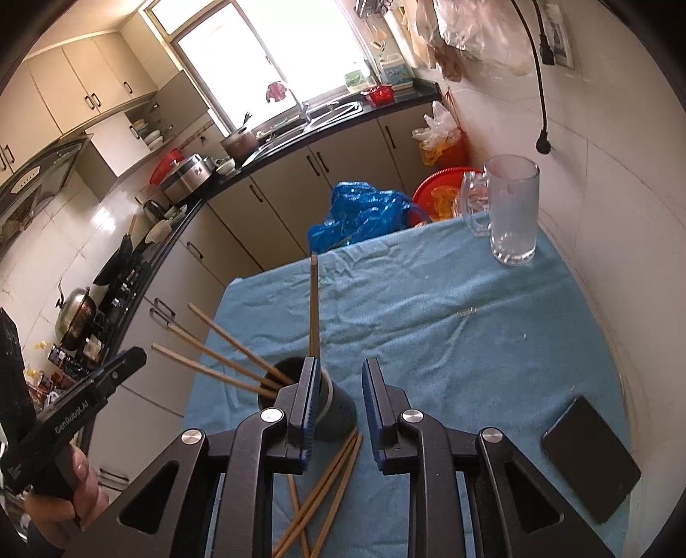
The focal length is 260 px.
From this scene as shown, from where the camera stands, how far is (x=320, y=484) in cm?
25.8

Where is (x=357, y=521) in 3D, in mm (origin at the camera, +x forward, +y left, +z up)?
(220, -22, -257)

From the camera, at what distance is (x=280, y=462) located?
0.215 feet

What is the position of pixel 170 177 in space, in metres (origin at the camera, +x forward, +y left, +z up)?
(1.215, 0.998, 0.708)

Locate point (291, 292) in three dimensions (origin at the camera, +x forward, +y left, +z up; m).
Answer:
(0.510, 0.091, 0.007)

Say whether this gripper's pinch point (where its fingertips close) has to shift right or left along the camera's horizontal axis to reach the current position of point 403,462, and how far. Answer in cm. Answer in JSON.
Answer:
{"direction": "right", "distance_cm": 1.8}

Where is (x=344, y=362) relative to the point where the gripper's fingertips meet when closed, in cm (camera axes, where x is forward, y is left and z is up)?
(23.9, -0.8, -5.6)

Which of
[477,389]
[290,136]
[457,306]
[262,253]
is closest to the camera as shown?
[477,389]

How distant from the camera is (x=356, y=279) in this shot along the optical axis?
0.461m

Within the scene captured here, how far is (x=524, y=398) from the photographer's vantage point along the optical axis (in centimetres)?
23.1

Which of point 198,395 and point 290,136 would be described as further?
point 290,136

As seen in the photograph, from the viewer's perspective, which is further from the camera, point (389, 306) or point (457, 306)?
point (389, 306)

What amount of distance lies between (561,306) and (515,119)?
0.500 meters

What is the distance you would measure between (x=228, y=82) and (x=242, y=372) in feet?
6.635

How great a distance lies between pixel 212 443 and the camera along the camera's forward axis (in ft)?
0.218

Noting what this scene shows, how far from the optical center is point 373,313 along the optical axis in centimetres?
39.9

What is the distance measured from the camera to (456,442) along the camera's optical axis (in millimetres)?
66

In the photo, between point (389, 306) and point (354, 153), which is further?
point (354, 153)

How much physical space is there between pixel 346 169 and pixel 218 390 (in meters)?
1.195

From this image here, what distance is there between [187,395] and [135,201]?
139.1cm

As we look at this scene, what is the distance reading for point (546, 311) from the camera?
27.4 cm

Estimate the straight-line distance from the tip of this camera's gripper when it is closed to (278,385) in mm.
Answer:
176

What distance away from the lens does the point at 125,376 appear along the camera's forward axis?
153 millimetres

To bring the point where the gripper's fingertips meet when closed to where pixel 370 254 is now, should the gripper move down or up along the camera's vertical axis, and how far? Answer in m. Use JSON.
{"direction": "up", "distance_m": 0.114}

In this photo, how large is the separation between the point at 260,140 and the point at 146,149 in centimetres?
81.0

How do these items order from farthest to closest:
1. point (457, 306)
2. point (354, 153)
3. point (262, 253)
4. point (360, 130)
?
1. point (262, 253)
2. point (354, 153)
3. point (360, 130)
4. point (457, 306)

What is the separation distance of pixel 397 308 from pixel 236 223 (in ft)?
4.735
